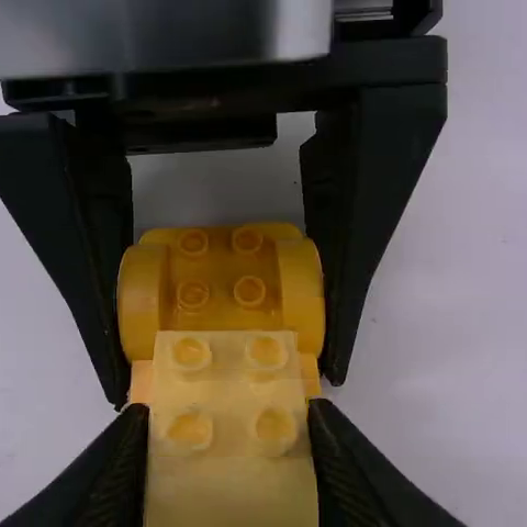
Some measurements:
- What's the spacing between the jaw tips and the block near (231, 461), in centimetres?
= 1.4
